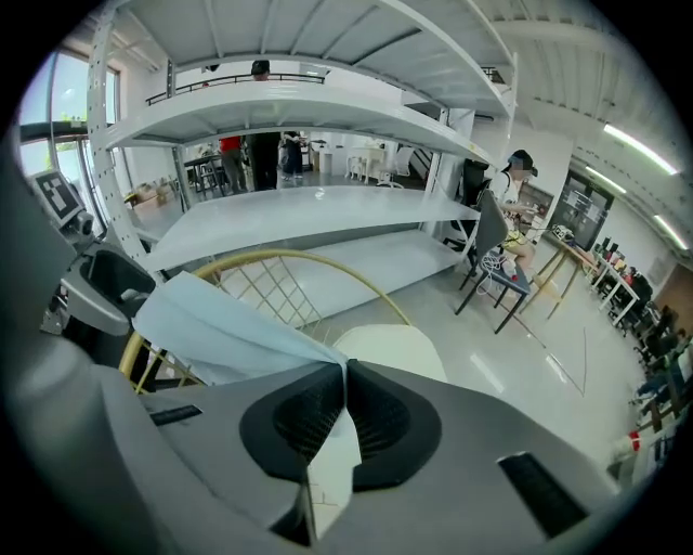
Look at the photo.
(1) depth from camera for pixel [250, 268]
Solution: About 104.6 centimeters from the camera.
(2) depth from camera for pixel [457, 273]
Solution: About 141.5 centimeters from the camera.
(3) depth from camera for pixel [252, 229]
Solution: About 42.6 centimeters from the camera.
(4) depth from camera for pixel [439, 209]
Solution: About 87.3 centimeters from the camera.
